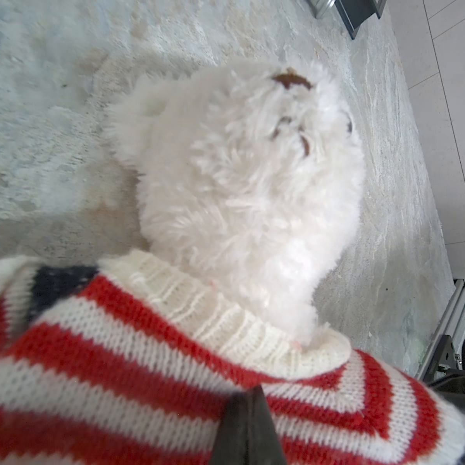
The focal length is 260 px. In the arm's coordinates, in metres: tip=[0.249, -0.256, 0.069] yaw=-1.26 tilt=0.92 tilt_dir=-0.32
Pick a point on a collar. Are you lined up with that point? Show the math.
Collar: pixel (228, 322)
Going straight down, the gripper lands at: (169, 369)
Gap right in the image ≈ -0.014 m (as if seen from straight overhead; perspective puts the point's pixel right of the landing spot)
Gap up in the image ≈ 0.025 m
Image right, in the arm's axes = (cos(yaw), sin(yaw)) = (cos(-1.26), sin(-1.26)) = (0.306, -0.952)
Image up, in the arm's axes = (-sin(yaw), cos(yaw)) = (0.952, 0.306)
Move = gap right × image right + gap up × image up = -0.014 × (0.306, -0.952) + 0.025 × (0.952, 0.306) = (0.020, 0.021) m
Target = tip + move = (0.249, -0.256) + (0.020, 0.021) = (0.269, -0.235) m
Length of the move = √(0.020² + 0.021²) = 0.029 m
Lined up (within 0.02 m)? 0.029 ≥ 0.02, so no
